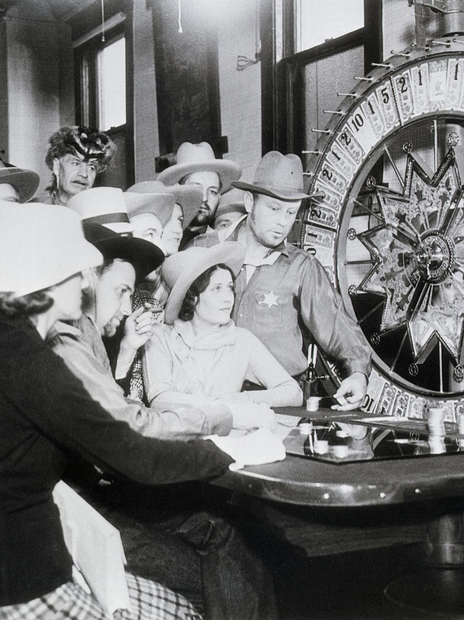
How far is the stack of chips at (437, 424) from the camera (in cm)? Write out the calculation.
Edges: (435, 407), (436, 435)
Real size ≈ 8.5 cm
Apparent size = √((436 - 435)² + (435 - 407)²) = 28 px
Focal length ≈ 820 px
Depth = focal length · real size / apparent size = 820 · 8.5 / 28 = 248.9 cm
